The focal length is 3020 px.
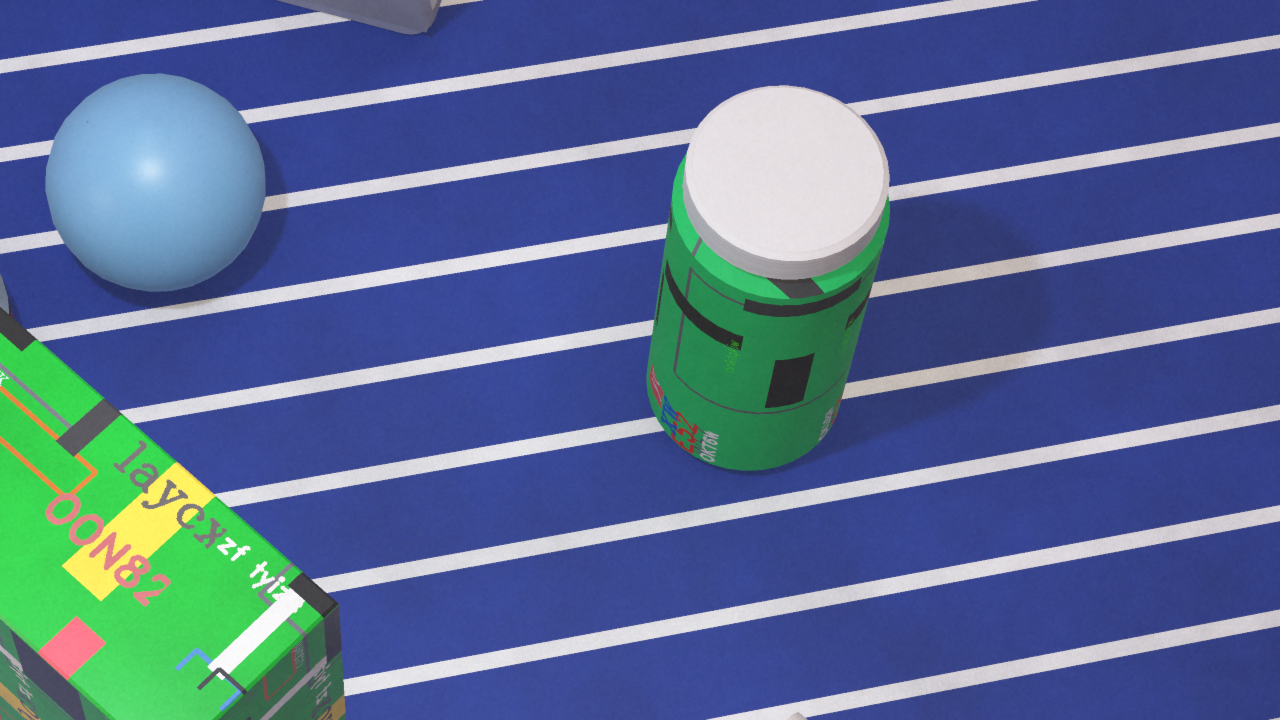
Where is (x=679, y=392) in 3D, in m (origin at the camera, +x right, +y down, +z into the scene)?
(0.013, 0.010, 0.970)

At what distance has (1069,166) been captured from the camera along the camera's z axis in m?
1.07

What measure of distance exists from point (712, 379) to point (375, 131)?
0.18 m

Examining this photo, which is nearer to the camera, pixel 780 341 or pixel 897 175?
pixel 780 341

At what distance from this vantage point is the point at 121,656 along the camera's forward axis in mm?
726

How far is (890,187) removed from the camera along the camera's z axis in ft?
3.47

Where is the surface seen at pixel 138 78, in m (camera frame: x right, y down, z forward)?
(-0.163, -0.092, 0.985)

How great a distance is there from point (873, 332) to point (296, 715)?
12.82 inches

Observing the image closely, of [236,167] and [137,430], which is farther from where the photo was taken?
[236,167]

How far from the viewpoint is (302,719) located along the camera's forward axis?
0.78 m

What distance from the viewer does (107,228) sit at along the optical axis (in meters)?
0.97

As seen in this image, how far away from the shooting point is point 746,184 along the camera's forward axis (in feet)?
2.91

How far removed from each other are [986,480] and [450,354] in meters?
0.18

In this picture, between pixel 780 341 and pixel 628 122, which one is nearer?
pixel 780 341

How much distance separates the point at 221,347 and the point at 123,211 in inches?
2.71

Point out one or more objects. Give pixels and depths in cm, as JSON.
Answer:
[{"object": "jar", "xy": [766, 275], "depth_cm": 88.6}]

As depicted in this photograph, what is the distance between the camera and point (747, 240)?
2.880ft

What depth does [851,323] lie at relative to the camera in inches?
36.61
